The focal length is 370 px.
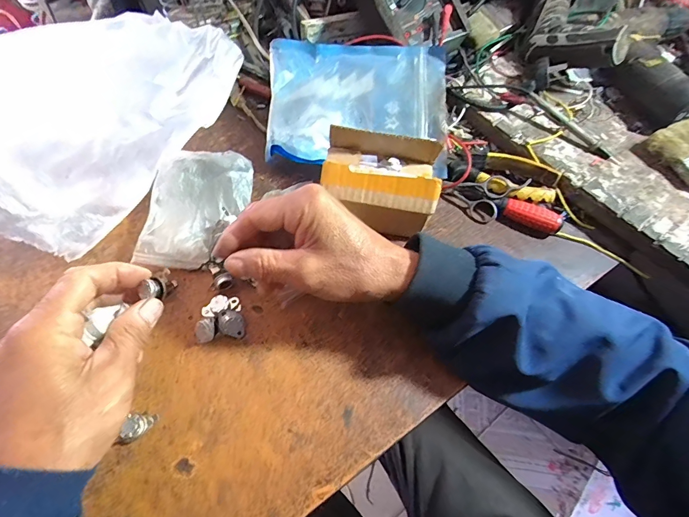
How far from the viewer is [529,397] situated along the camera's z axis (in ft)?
0.962

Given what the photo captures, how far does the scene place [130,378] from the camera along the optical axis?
22.7cm

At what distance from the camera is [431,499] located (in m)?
0.539

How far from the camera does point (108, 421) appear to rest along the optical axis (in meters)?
0.216

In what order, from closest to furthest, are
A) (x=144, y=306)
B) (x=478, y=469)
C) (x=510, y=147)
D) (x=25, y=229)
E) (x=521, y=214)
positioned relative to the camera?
(x=144, y=306), (x=25, y=229), (x=521, y=214), (x=510, y=147), (x=478, y=469)

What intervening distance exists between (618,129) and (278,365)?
0.491 m

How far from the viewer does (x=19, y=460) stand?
0.188m

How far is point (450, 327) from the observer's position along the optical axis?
0.281 meters

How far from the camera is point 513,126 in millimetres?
454

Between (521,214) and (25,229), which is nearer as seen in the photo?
(25,229)

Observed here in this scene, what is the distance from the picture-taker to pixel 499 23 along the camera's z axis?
56.7cm

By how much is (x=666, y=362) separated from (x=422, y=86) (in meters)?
0.345

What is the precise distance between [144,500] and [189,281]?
0.170 m

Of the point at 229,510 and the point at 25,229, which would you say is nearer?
the point at 229,510

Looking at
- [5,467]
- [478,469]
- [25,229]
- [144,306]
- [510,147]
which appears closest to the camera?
[5,467]

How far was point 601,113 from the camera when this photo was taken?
0.485 metres

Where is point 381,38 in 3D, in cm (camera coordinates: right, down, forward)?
(4.5, -26.6, 45.1)

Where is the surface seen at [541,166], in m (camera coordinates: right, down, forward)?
(0.220, -0.103, 0.419)

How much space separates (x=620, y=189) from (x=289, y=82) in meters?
0.384

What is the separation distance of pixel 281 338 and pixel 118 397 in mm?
131

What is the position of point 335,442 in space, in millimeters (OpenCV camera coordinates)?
(-7, 141, 287)

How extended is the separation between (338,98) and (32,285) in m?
0.357

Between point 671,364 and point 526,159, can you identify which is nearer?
point 671,364
